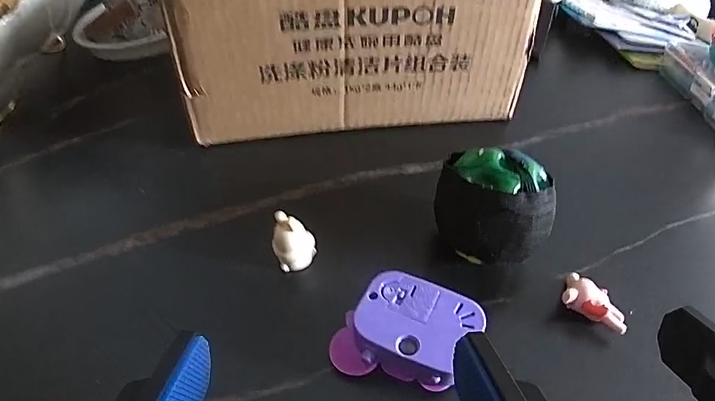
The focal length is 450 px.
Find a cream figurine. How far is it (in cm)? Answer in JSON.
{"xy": [294, 243], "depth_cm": 22.1}
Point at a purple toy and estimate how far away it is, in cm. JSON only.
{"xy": [407, 325], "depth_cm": 18.5}
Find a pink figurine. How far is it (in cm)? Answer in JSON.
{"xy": [585, 299], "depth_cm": 19.9}
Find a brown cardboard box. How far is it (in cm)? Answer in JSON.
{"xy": [318, 6], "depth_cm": 23.4}
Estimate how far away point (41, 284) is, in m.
0.234
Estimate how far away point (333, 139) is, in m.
0.307
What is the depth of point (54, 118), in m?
0.351
